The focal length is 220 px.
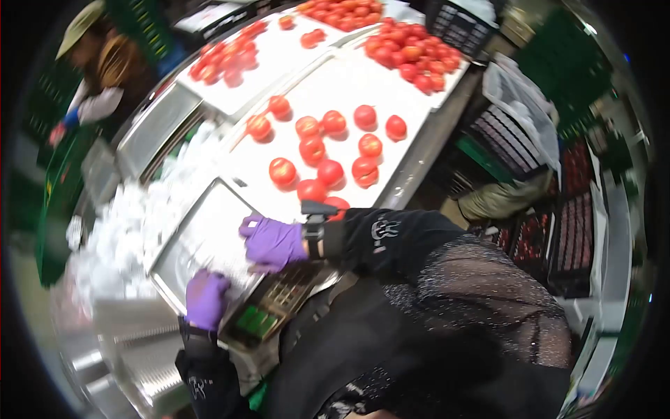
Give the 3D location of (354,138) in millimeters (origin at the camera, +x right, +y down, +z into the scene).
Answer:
(56, -209, 598)

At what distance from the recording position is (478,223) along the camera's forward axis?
1291mm

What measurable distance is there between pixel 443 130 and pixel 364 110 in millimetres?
321

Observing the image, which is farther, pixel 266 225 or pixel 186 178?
pixel 186 178

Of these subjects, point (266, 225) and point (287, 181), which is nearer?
point (266, 225)

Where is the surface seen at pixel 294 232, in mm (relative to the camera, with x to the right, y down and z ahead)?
(-67, 36, 353)

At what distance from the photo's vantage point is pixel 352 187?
1.811 ft

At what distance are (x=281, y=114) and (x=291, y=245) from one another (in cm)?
39.5

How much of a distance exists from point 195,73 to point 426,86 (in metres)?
0.837

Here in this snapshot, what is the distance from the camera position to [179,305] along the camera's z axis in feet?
1.206

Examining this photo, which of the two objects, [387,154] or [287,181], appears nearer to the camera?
[287,181]

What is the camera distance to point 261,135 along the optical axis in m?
0.534

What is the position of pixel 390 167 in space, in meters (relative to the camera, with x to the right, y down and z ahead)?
(0.150, -0.117, 0.562)

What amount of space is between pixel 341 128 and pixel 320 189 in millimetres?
180

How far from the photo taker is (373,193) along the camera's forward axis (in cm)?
53.5

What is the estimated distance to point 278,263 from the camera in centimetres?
34.4

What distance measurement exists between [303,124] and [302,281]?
401mm

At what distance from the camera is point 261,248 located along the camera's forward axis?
340 millimetres

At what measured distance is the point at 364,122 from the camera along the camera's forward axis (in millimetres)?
568

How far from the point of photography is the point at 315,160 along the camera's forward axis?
0.518 m

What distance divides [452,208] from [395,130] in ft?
3.793
